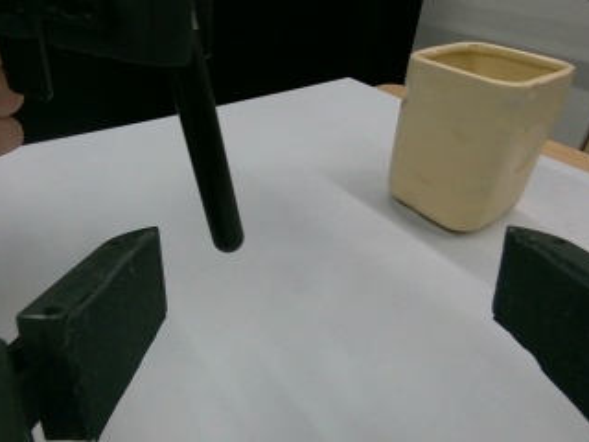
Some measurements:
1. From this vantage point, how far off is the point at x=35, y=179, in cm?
About 33.0 cm.
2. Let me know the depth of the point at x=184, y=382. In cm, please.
About 18.9 cm.
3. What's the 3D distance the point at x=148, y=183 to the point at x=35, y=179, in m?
About 0.094 m.
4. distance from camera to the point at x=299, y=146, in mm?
About 394 mm.
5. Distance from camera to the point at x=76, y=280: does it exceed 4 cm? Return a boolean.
True
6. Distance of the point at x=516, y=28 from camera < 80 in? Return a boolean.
True
